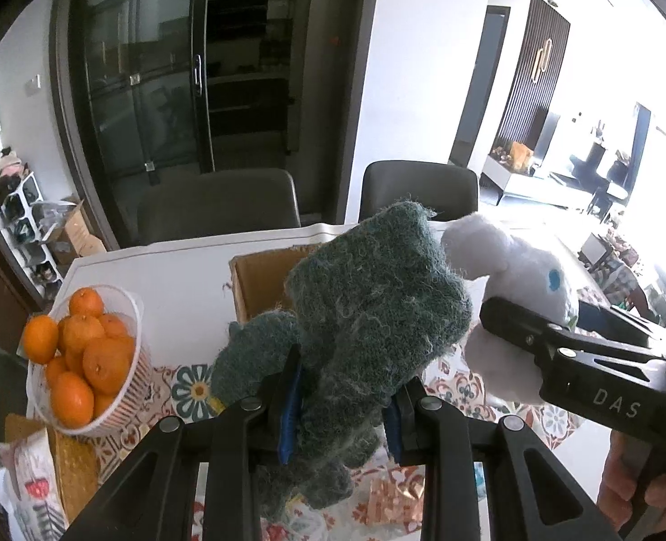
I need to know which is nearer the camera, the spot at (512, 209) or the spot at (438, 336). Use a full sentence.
Comparing the spot at (512, 209) and the spot at (438, 336), the smaller distance from the camera belongs to the spot at (438, 336).

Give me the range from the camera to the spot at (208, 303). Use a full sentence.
The camera's distance to the spot at (208, 303) comes out to 44.4 centimeters.

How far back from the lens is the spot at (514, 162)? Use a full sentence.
The estimated depth of the spot at (514, 162) from the camera is 212.0 centimeters.

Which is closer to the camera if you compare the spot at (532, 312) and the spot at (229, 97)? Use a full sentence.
When the spot at (532, 312) and the spot at (229, 97) are compared by distance to the camera, the closer is the spot at (532, 312).

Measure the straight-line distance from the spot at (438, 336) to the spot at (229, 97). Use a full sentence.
In the real scene, the spot at (438, 336) and the spot at (229, 97) are separated by 325.2 centimeters, point to point.

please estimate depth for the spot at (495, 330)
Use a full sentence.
In this image, the depth of the spot at (495, 330) is roughly 12.1 centimeters.

